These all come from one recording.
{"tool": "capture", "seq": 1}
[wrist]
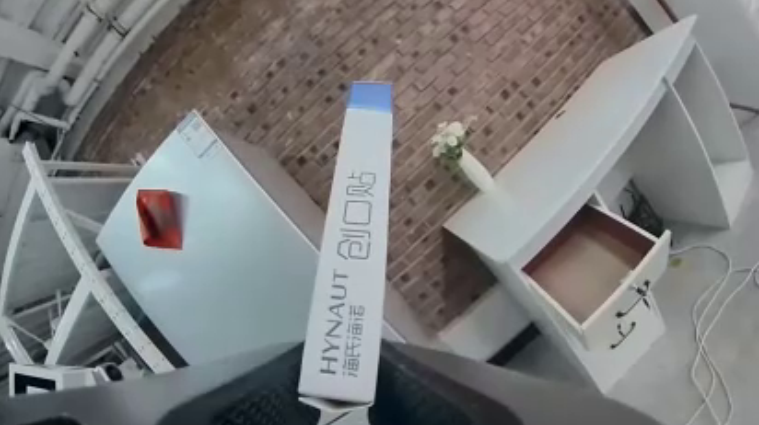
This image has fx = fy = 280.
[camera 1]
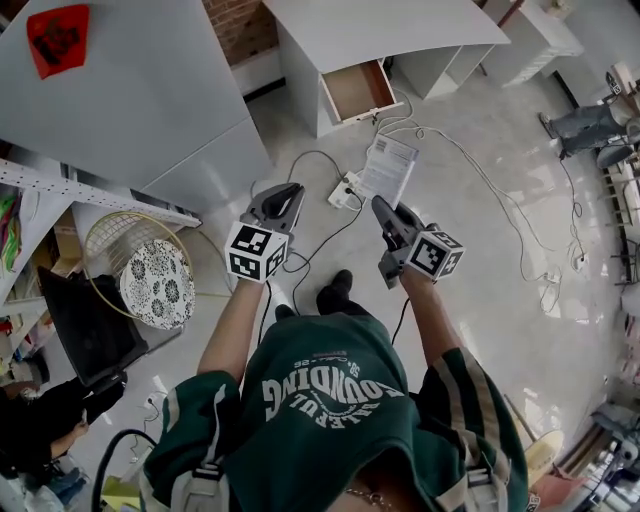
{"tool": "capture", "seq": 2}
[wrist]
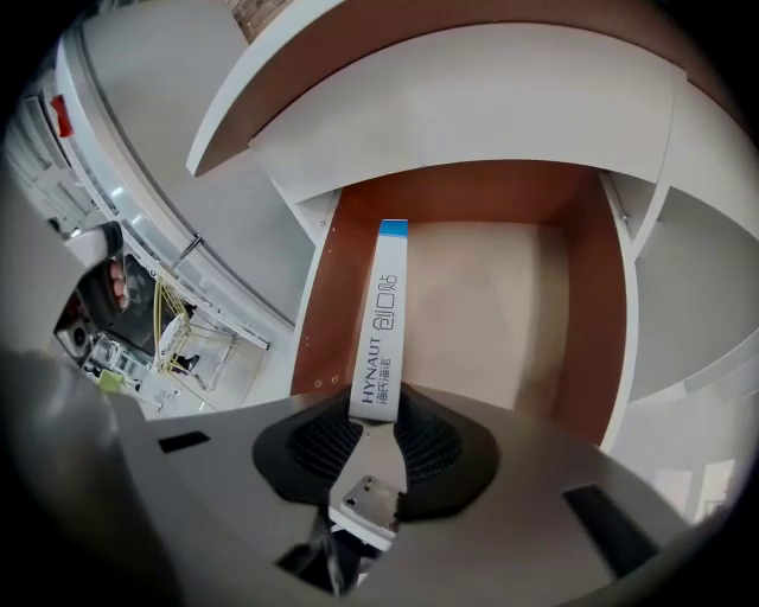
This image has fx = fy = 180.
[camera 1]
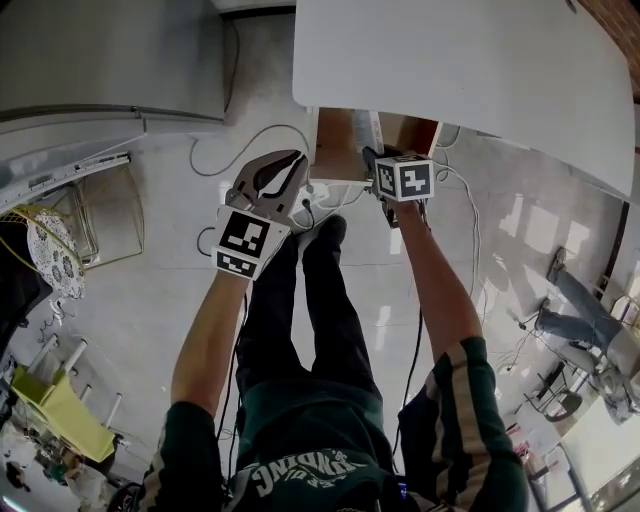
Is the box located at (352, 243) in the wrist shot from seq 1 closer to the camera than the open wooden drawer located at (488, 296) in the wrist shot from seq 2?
Yes.
